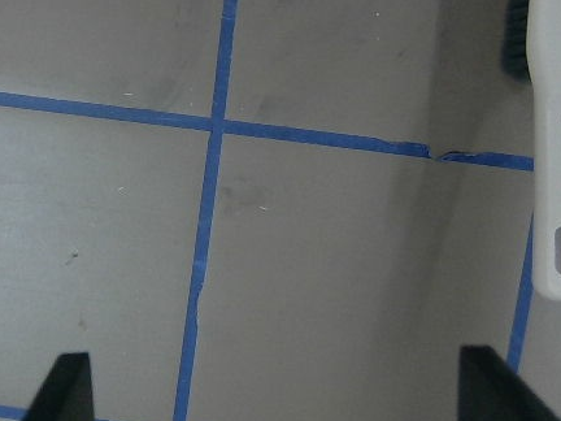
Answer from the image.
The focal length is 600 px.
Quick one: depth of the handle at (556,242)? Roughly is fine.

About 35 cm

lateral delta fingertips to the handle at (556,242)
Roughly is fine.

18 cm right

